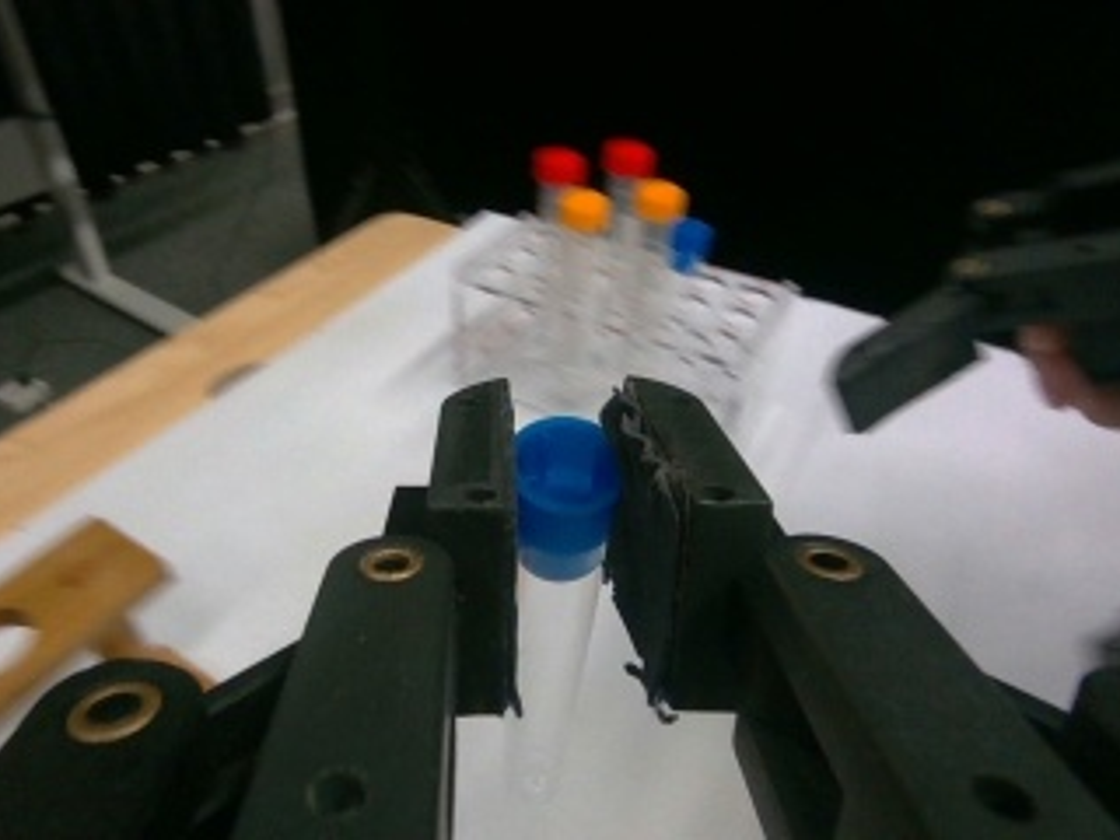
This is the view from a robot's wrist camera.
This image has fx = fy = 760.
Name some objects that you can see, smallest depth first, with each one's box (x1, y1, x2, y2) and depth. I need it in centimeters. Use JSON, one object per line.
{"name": "test tube with orange cap", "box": [553, 189, 612, 368], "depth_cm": 33.4}
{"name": "clear plastic tube rack", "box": [452, 214, 798, 427], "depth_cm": 35.3}
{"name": "test tube with red cap", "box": [532, 144, 588, 224], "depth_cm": 35.9}
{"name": "test tube with red cap", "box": [602, 136, 658, 245], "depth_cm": 36.4}

